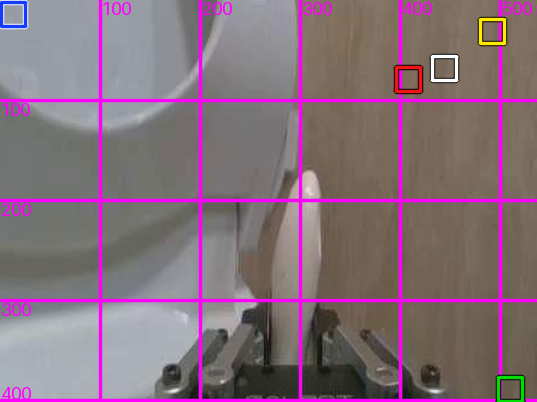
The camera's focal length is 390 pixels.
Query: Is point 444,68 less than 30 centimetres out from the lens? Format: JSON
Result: {"value": false}
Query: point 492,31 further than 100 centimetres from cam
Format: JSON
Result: {"value": false}
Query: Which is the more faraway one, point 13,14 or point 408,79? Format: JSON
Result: {"value": "point 408,79"}
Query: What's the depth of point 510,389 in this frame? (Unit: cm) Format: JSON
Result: {"value_cm": 47.8}
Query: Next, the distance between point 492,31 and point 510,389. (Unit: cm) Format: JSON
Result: {"value_cm": 34.8}
